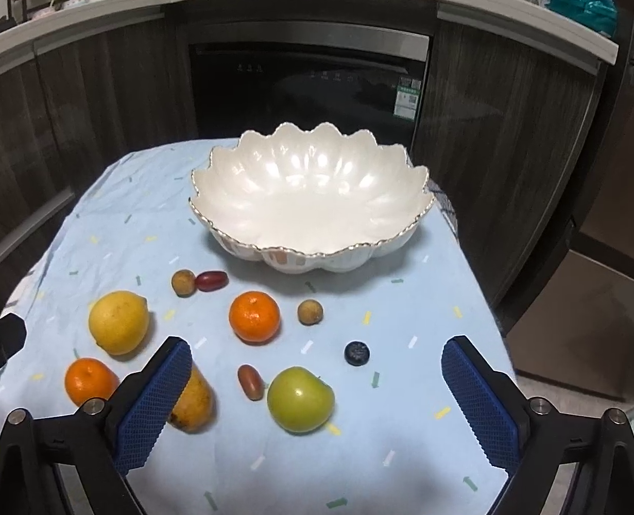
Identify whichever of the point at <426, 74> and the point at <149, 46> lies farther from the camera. The point at <149, 46>.
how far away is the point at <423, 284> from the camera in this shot About 12.8 inches.
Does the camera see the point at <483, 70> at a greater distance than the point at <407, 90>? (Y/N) N.
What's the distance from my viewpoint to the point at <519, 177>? About 20.6 inches.
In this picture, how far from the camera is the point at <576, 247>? About 17.4 inches.
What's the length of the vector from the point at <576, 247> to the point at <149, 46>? About 40.3 inches.
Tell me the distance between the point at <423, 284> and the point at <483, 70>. About 16.2 inches.
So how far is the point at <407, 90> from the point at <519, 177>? About 11.0 inches.
